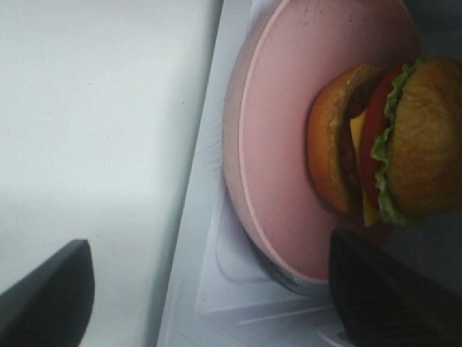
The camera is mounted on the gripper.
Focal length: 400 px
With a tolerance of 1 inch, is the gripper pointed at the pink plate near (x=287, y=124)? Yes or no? no
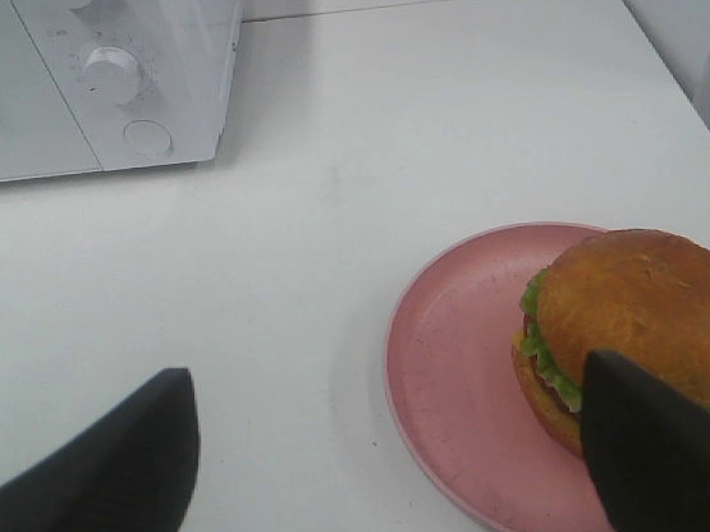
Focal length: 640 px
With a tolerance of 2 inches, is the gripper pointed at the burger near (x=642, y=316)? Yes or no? no
